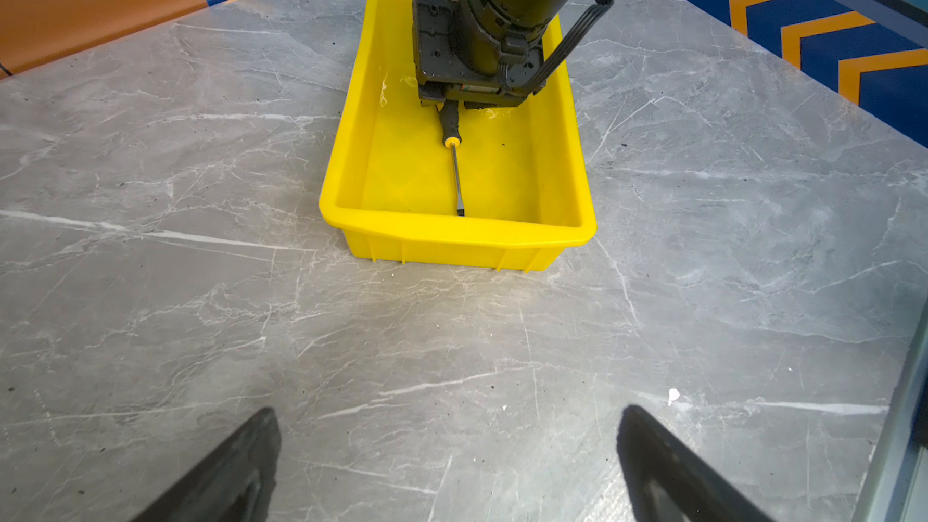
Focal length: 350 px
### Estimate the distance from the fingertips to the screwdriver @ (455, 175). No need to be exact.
245 mm

